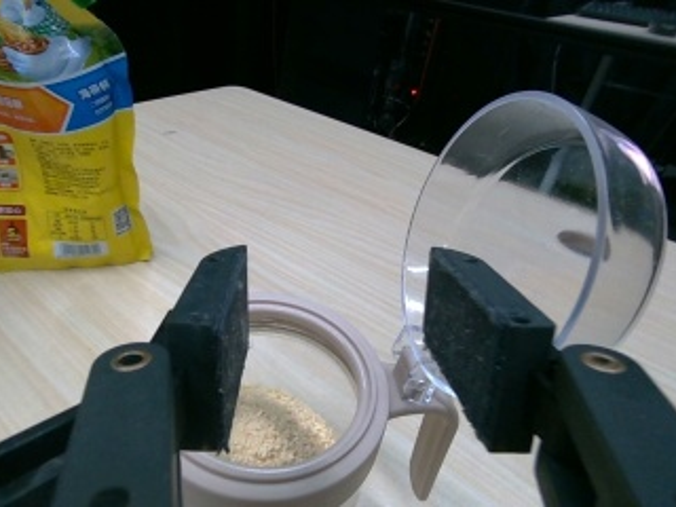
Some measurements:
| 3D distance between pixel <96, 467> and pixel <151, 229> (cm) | 33.9 |
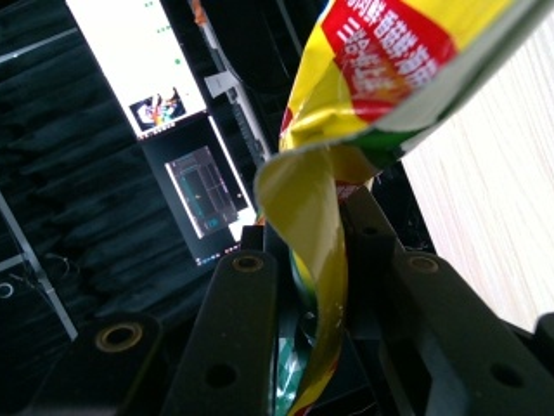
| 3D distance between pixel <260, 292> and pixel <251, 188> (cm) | 170.9 |
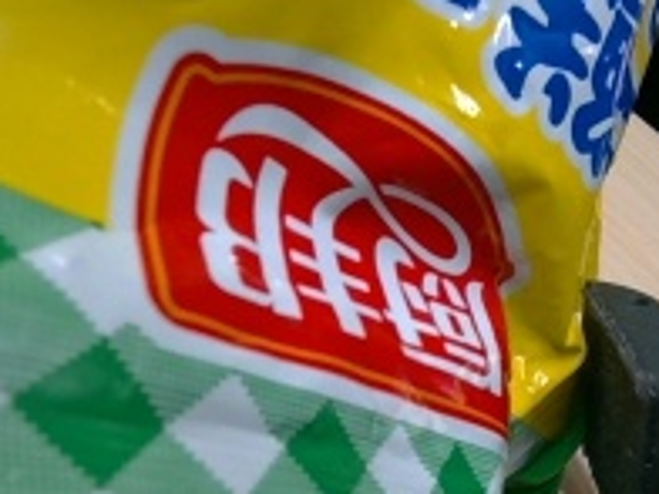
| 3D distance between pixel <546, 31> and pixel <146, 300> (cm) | 5.9 |
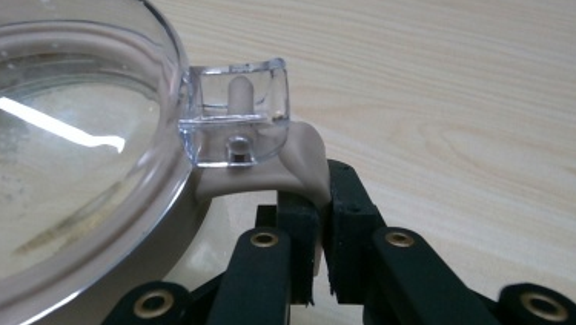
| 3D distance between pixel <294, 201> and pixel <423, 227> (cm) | 10.4 |
